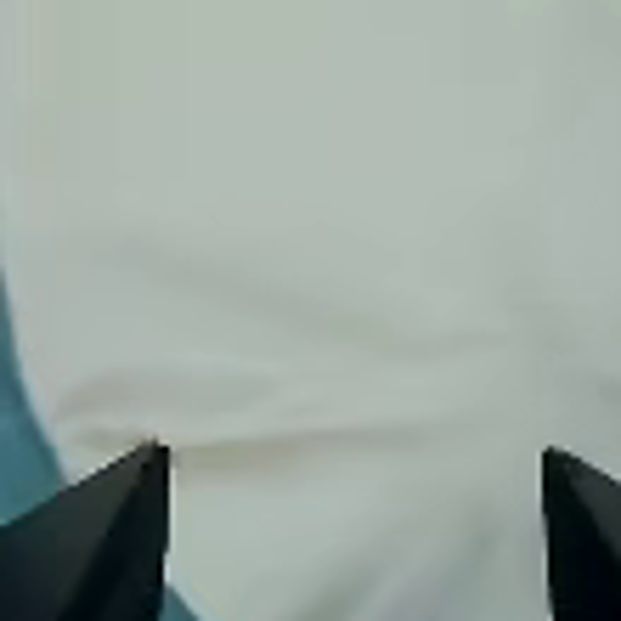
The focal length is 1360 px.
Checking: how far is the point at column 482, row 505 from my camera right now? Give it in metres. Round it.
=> 0.40 m.
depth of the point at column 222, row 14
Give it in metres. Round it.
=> 0.25 m.
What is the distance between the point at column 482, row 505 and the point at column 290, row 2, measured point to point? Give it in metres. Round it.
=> 0.19 m.
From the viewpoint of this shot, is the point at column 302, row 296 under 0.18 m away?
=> No.
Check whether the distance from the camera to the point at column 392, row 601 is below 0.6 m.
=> Yes.
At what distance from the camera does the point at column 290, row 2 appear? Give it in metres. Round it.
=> 0.26 m.
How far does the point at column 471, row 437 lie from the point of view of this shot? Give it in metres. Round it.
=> 0.38 m.
